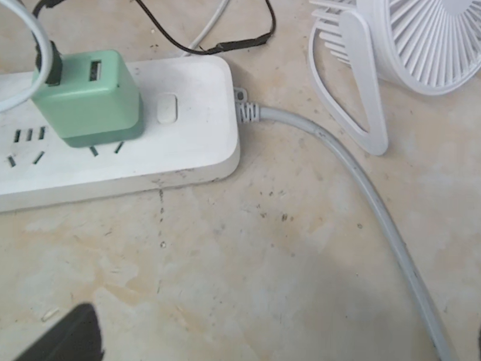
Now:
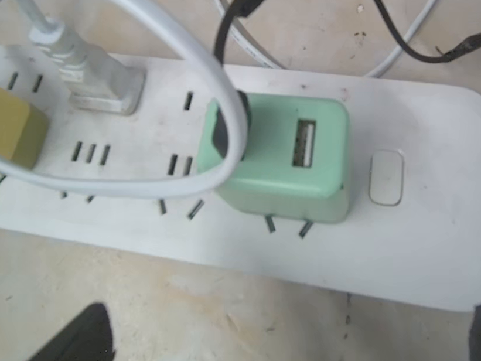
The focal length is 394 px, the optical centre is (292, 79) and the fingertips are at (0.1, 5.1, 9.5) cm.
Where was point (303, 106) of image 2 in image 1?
[93, 55]
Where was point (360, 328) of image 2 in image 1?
[170, 212]
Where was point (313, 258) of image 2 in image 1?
[125, 162]
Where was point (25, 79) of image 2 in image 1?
out of view
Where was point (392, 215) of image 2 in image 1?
[172, 128]
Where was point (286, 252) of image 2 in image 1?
[106, 163]
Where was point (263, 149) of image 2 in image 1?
[70, 78]
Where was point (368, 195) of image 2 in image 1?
[156, 119]
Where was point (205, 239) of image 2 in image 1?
[48, 172]
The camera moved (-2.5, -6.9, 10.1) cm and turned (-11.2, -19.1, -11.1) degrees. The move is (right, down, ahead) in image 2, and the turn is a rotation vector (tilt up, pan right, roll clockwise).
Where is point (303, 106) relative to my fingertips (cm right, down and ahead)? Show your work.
In image 1: (93, 55)
Lens distortion: small
With the camera's turn undone = (93, 55) rotated by (11.2, 19.1, 11.1) degrees = (249, -42)
Disparity in y = -42 - 106 = -148 px
Pixels from centre = -42 - 79 = -121 px
Depth = (focal length · move down - pixels from centre · move ahead) / disparity = (394 · (-6.9) - (-121) · 10.1) / (-148) = (-2718.6 - (-1222.1)) / (-148) = -1496.5 / (-148) = 10.1 cm
Right of the camera = (x - centre x) · depth / focal length = (303 - 292) · 10.1 / 394 = 0.3 cm
Down from the camera = (y - centre y) · depth / focal length = (106 - 79) · 10.1 / 394 = 0.7 cm
From the fingertips = (right, down, depth) - fingertips = (0.3, 0.7, 10.1) - (0.1, 5.1, 9.5) = (0.2, -4.4, 0.6) cm
If I closed now, would that point be between the fingertips? no
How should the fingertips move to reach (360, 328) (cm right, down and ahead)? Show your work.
In image 1: (170, 212)
Lens distortion: small
With the camera's turn undone = (170, 212) rotated by (11.2, 19.1, 11.1) degrees = (293, 115)
Disparity in y = 115 - 328 = -213 px
Pixels from centre = 115 - 79 = 36 px
Depth = (focal length · move down - pixels from centre · move ahead) / disparity = (394 · (-6.9) - 36 · 10.1) / (-213) = (-2718.6 - 363.6) / (-213) = -3082.2 / (-213) = 14.5 cm
Right of the camera ≈ 2.5 cm
Down from the camera ≈ 8.5 cm
From the fingertips = (right, down, depth) - fingertips = (2.5, 8.5, 14.5) - (0.1, 5.1, 9.5) = (2.4, 3.4, 5.0) cm
If I closed now, would that point be between the fingertips? no
